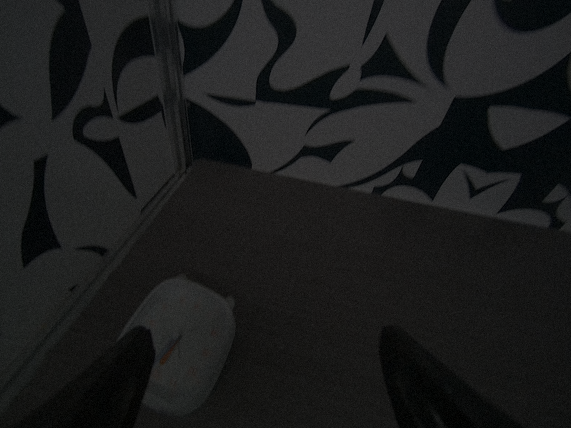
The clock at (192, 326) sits 16 cm from the gripper's fingertips.
